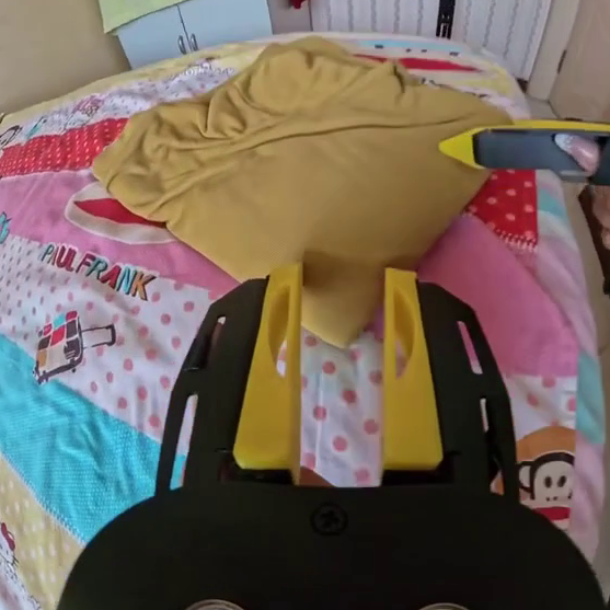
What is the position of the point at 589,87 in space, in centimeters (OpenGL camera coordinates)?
(146.5, 112.6, -88.9)

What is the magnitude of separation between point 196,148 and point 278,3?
62.92 inches

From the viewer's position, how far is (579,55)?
919 mm

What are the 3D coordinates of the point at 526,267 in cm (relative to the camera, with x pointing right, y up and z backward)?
(15.6, 2.4, -18.2)

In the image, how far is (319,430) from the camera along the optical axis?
0.177m

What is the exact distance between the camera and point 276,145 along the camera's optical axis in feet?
0.806

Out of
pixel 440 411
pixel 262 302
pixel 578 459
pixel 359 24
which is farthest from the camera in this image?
pixel 359 24

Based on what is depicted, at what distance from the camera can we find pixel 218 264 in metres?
0.235

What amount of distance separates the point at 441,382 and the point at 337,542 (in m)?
0.049

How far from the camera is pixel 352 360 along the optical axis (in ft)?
0.621

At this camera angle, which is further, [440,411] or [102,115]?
[102,115]

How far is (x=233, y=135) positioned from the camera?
0.274 meters

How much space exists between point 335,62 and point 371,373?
0.307 m

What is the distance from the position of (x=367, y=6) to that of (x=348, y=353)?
225.0cm

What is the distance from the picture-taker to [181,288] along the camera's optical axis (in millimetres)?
247

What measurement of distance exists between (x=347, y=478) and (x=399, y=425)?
4.50 inches

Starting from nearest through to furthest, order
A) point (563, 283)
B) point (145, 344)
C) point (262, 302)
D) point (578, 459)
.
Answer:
point (262, 302) → point (578, 459) → point (563, 283) → point (145, 344)

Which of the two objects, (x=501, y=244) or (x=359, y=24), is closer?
(x=501, y=244)

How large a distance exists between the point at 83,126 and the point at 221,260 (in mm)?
484

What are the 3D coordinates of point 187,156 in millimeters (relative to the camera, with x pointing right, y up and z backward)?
(-121, 145, -276)

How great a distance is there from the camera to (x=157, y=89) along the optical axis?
1.351ft

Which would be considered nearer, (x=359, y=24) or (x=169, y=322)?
(x=169, y=322)

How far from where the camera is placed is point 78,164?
0.364 m
